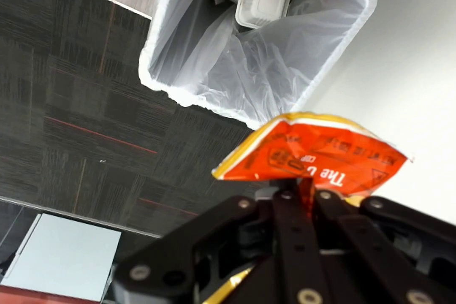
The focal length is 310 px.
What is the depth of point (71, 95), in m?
1.555
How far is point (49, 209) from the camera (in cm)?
220.2
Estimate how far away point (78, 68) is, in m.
1.457
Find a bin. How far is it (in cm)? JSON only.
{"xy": [249, 73], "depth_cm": 78.7}
